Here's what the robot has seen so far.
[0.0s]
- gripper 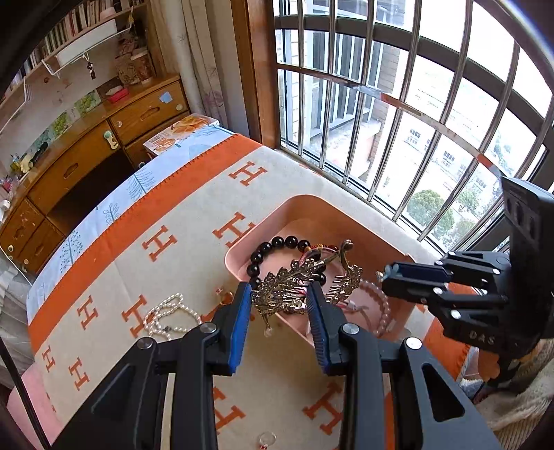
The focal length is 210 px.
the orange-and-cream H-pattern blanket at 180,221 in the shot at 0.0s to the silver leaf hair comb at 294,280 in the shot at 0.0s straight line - 22 centimeters
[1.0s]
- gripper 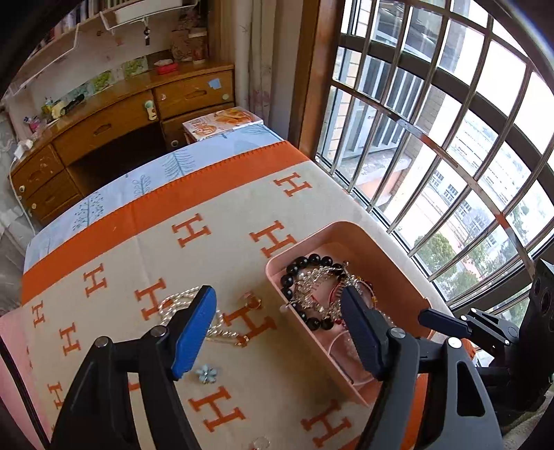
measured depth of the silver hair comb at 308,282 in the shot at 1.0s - 23 centimeters
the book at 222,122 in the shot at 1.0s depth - 64 centimeters
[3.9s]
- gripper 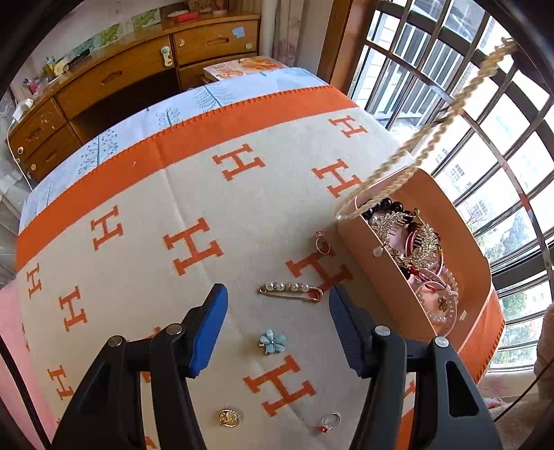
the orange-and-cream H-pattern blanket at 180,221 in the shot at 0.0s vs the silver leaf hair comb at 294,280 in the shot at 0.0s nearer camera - the silver leaf hair comb
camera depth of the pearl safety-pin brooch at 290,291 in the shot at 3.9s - 18 centimeters
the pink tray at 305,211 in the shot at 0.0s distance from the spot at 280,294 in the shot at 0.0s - 15 centimeters
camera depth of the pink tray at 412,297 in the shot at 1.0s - 20 centimeters
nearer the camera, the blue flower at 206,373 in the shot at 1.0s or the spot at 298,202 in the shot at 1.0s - the blue flower at 206,373 in the shot at 1.0s
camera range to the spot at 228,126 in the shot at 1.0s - 62 centimeters
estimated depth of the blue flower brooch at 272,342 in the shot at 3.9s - 15 centimeters
